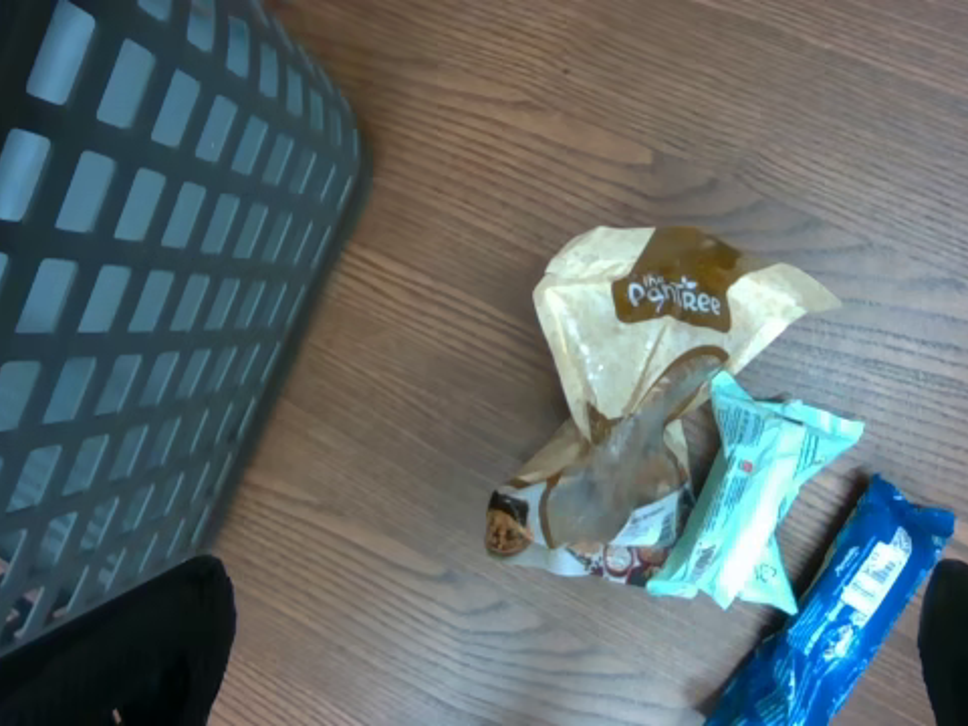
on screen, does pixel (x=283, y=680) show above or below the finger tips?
Pixel (x=283, y=680) appears below the finger tips in the image.
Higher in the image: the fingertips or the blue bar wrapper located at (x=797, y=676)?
The fingertips are higher in the image.
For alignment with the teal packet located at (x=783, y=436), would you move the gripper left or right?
Right, that's it.
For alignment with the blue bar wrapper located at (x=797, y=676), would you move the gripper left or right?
Right, that's it.
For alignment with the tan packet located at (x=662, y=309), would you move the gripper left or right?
Right, that's it.
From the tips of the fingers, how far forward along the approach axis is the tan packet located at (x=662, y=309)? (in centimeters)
Around 22.2 cm forward.
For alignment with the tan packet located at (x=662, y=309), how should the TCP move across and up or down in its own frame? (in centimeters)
Go 4.4 cm right and 4.1 cm down.
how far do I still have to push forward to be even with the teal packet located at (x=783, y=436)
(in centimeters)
21.4 cm ahead.
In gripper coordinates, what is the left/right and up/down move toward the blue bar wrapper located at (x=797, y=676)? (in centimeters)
Move 11.9 cm right and 22.2 cm down.
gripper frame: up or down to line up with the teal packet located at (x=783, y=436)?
The gripper should go down.
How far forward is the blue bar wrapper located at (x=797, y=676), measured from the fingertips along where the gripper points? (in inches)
I'd say 6.4 in.
